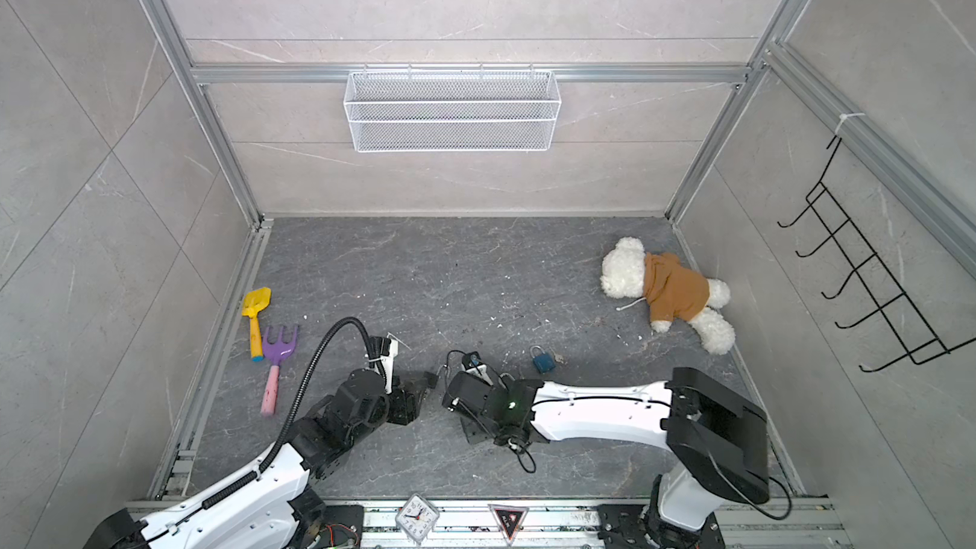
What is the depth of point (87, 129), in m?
0.693
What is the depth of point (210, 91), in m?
0.986
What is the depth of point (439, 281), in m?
1.089
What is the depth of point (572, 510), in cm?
77.8
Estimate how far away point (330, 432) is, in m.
0.640
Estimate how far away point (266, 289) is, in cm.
107.6
